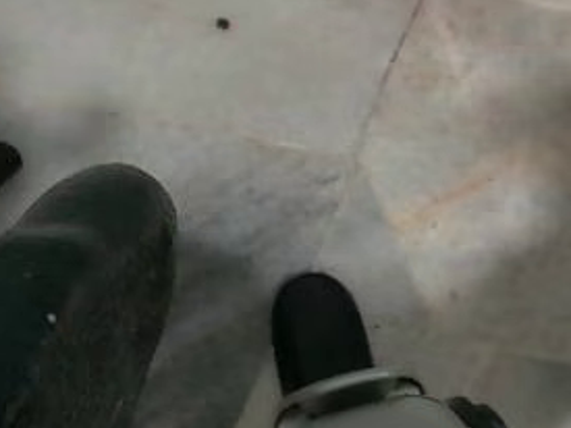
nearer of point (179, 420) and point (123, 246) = point (123, 246)
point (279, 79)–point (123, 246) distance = 59.0 cm
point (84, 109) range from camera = 67.2 cm
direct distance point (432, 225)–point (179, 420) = 24.2 cm
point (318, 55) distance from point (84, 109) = 18.7 cm
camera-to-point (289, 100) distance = 66.5 cm
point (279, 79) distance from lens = 66.6 cm
